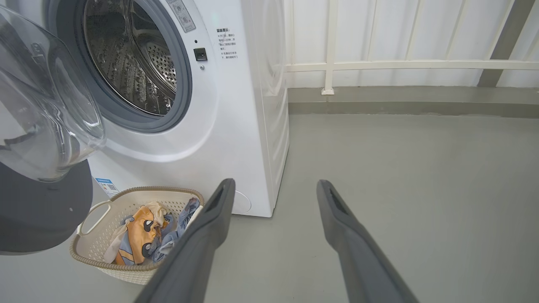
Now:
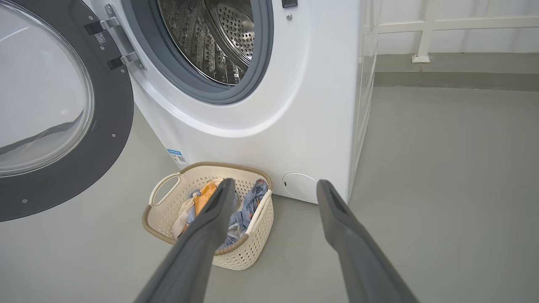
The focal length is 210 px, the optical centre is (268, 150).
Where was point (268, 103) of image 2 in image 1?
[194, 130]
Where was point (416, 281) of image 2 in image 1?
[322, 265]
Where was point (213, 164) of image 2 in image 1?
[146, 188]
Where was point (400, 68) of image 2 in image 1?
[313, 99]
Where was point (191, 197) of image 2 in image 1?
[123, 223]
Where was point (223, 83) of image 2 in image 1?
[153, 113]
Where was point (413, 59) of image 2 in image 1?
[322, 92]
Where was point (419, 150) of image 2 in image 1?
[327, 163]
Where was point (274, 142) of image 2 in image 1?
[202, 163]
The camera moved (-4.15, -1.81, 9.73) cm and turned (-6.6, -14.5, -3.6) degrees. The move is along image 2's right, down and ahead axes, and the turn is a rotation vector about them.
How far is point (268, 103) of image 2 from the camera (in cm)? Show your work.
Same point in image 1: (194, 130)
Lens distortion: small
With the camera's turn undone = (194, 130) rotated by (6.6, 14.5, 3.6) degrees = (251, 104)
Disparity in x = 251 - 268 = -17 px
Pixels from centre = 251 - 268 = -17 px
Depth = (focal length * move right - pixels from centre * move ahead) / disparity = (210 * (-4.15) - (-17) * 9.73) / (-17) = (-871.5 - (-165.41)) / (-17) = -706.09 / (-17) = 41.5 cm
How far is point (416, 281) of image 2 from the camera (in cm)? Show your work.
Same point in image 1: (322, 265)
Lens distortion: too large to triangulate
Depth ~ 38.4 cm
